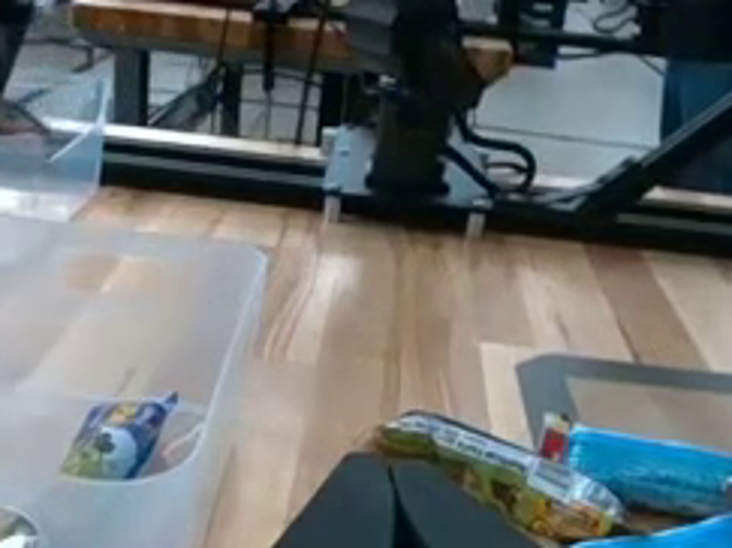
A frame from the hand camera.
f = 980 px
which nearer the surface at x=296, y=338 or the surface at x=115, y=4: surface at x=296, y=338
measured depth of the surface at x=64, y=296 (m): 0.46
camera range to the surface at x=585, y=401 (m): 0.51
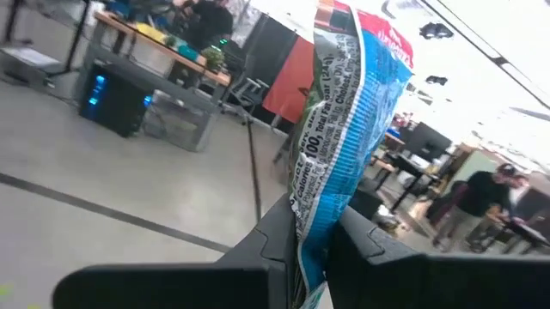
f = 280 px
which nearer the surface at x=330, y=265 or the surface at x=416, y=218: surface at x=330, y=265
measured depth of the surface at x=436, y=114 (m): 4.35
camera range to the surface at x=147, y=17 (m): 2.70
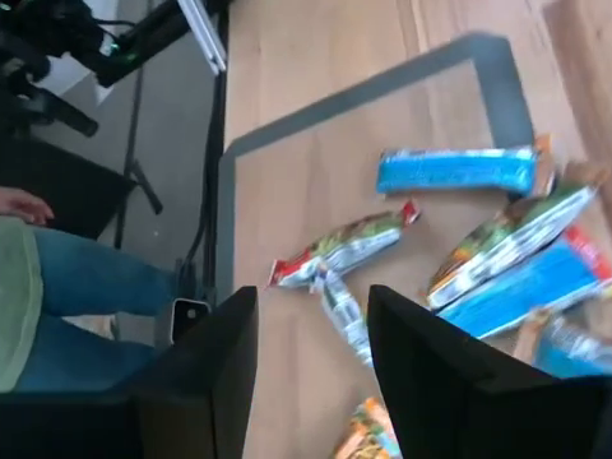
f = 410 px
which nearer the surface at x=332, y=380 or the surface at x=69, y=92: surface at x=332, y=380
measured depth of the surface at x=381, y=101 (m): 0.37
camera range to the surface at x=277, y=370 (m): 0.35
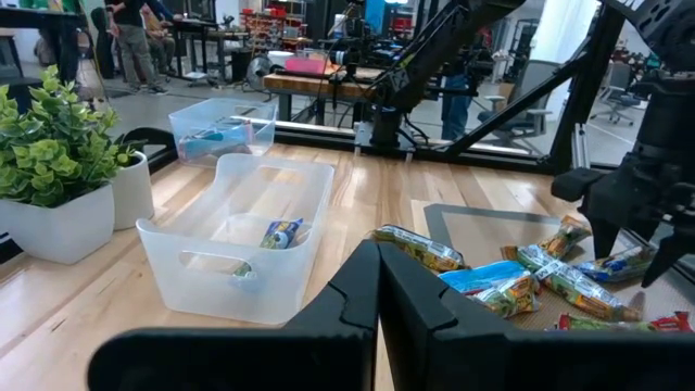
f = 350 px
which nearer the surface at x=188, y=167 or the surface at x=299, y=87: surface at x=188, y=167
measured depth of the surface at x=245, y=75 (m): 4.38
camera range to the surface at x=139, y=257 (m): 0.37
